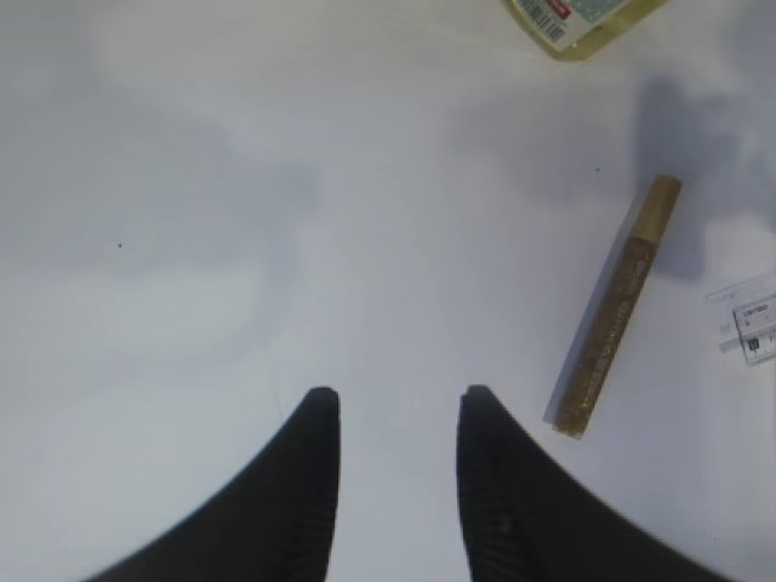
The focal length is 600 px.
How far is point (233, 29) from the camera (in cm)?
26.7
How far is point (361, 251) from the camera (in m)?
0.277
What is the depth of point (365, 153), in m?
0.275
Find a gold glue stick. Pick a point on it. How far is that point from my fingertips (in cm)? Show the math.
Where the fingertips would meet: pixel (398, 428), depth: about 12.0 cm
Gold glue stick: pixel (617, 309), depth: about 27.9 cm
Forward = object depth - fingertip depth = 27.9 - 12.0 = 15.9 cm
Right of the fingertips: about 10.5 cm
Down from the fingertips: about -1.4 cm
Distance = sqrt(forward^2 + right^2 + down^2) = sqrt(15.9^2 + 10.5^2 + (-1.4)^2) = 19.1 cm
